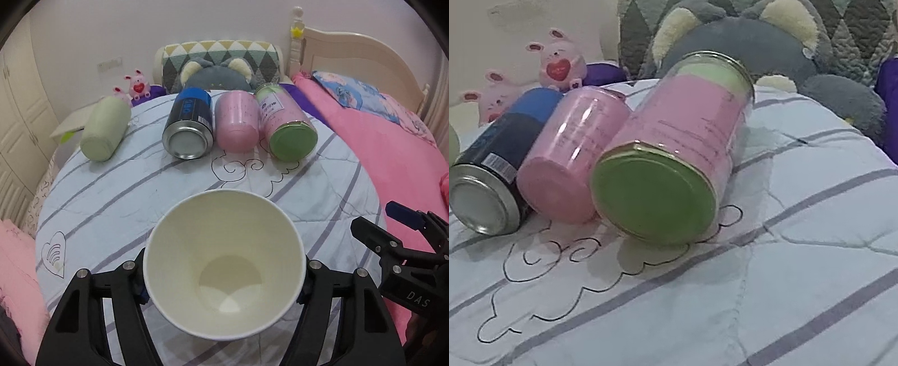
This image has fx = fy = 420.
Does the spot at pixel (865, 148) lie farther from the camera than the spot at pixel (494, 35)?
A) No B) Yes
A) No
Does the spot at pixel (521, 143) lie farther from the camera than the spot at pixel (865, 200)?
A) Yes B) No
A) Yes
At what distance from the camera does the spot at pixel (737, 222) appear?
A) 226 millimeters B) 389 millimeters C) 131 millimeters
A) 226 millimeters
depth of the spot at pixel (818, 226)
A) 307 millimeters B) 209 millimeters
B) 209 millimeters
Checking: how far is the spot at pixel (777, 227) from the spot at pixel (494, 35)?
A) 161 millimeters B) 725 millimeters C) 341 millimeters D) 1538 millimeters
D) 1538 millimeters
What's the camera's distance to the spot at pixel (777, 227)?
A) 215 millimeters B) 148 millimeters C) 71 millimeters D) 102 millimeters
A) 215 millimeters
